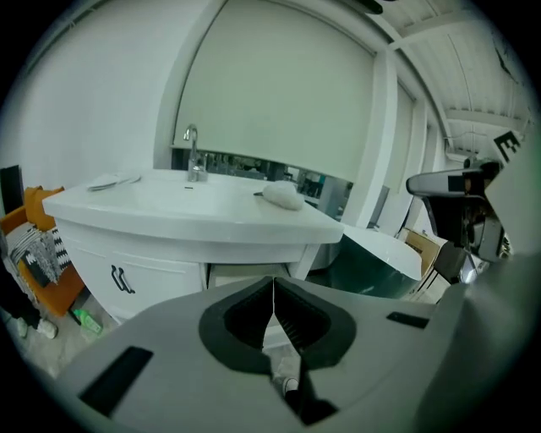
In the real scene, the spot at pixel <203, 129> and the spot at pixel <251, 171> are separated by 72.4 centimeters, point to point.
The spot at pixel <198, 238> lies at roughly 23.1 centimeters from the camera.
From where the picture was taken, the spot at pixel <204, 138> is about 69.0 centimeters away.
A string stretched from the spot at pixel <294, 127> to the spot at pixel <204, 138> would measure 61.6 centimeters.
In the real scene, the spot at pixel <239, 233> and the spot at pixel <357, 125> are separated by 134.6 centimeters, point to point.
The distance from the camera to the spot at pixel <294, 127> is 79.1 centimeters.
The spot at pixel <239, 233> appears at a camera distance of 25.0 centimeters.
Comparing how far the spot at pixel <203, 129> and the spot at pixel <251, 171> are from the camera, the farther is the spot at pixel <251, 171>.
